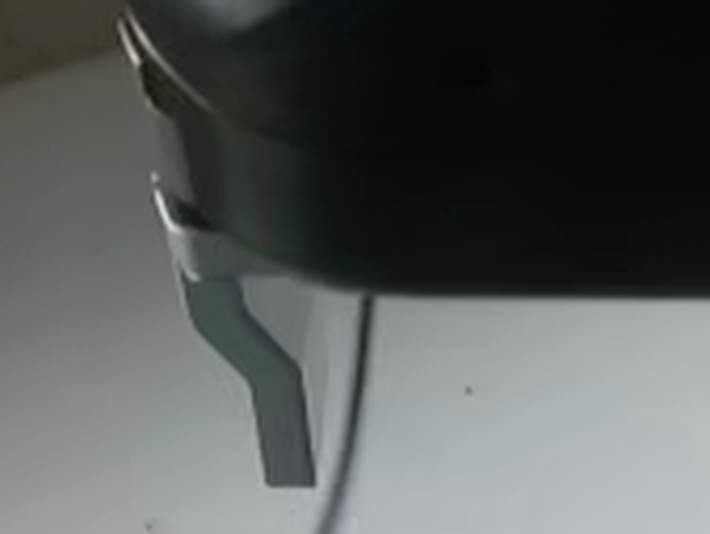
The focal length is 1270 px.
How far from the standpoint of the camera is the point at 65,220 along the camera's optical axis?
194.6cm

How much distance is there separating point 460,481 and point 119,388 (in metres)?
0.488

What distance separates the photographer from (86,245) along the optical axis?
187.4 centimetres

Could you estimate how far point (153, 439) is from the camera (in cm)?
148.6

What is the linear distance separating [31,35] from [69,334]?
93.7 cm

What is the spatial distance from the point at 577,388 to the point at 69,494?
0.579 m

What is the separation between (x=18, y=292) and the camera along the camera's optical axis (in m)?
1.799

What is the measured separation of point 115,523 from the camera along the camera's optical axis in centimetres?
138.5

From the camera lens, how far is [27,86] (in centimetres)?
236.1

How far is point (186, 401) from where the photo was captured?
5.024ft

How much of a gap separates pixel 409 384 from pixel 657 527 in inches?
14.03

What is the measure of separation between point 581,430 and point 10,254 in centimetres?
94.0

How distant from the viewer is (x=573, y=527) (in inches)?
48.06

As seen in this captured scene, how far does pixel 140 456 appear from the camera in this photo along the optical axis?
1468mm

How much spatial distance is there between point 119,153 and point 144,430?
2.331 feet

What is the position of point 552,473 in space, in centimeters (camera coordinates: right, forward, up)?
(20.2, 128.7, -21.1)

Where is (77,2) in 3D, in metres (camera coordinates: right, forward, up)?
(-0.507, 2.468, 0.483)

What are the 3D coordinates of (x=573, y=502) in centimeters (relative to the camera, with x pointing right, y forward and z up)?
(21.8, 124.9, -23.4)
